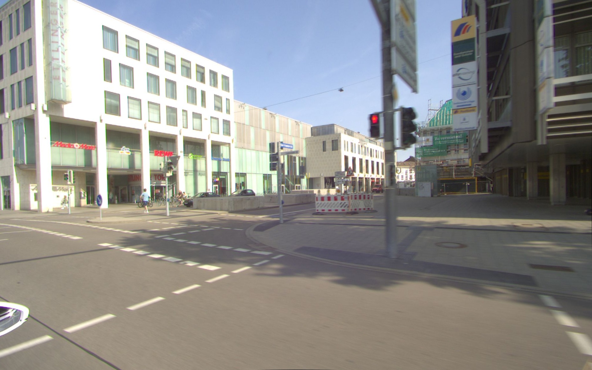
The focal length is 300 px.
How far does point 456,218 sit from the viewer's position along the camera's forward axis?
13091mm

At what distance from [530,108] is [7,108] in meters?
45.8

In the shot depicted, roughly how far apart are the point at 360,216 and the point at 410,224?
397cm

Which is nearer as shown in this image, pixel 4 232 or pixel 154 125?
pixel 4 232

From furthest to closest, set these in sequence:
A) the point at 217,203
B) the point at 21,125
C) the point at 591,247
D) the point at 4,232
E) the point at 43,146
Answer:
the point at 21,125 > the point at 43,146 > the point at 217,203 > the point at 4,232 > the point at 591,247

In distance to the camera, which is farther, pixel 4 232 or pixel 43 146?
pixel 43 146

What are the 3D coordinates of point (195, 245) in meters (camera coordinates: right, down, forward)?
(-2.96, 1.56, 8.89)

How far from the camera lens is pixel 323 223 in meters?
13.2

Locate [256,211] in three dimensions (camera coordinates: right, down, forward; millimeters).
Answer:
(-2896, 1414, 21682)

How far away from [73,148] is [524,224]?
4128cm

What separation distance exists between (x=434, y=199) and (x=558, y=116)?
77.5 feet

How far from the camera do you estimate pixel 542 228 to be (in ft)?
33.4

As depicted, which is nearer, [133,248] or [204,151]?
[133,248]

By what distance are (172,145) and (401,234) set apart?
42024 millimetres

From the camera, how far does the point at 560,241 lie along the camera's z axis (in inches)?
315

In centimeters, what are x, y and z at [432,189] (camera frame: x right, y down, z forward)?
(1789, -13, 3969)

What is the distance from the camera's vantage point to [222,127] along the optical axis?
161ft

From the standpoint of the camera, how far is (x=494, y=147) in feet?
65.9

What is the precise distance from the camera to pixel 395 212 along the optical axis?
271 inches

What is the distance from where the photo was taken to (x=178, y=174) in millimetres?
42139

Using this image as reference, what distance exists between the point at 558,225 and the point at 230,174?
45.3m

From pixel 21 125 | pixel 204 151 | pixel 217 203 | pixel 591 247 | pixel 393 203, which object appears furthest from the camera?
pixel 204 151

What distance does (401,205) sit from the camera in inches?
967
